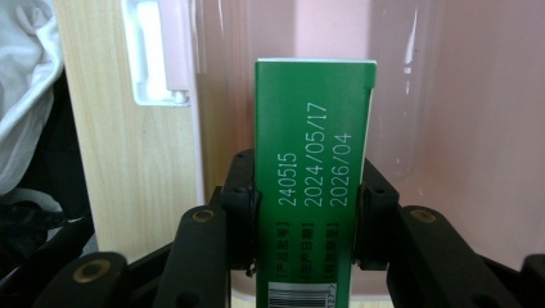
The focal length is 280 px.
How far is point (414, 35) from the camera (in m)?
0.212
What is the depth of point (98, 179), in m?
0.248
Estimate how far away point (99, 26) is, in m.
0.215
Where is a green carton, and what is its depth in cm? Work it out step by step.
Position in the image: (312, 167)
Edge pixels: (255, 183), (359, 184)
Apparent size = sqrt((359 - 255)**2 + (184 - 183)**2) = 104 px
Physical size ~ 2.8 cm
Depth = focal length * physical size / apparent size = 280 * 2.8 / 104 = 7.5 cm
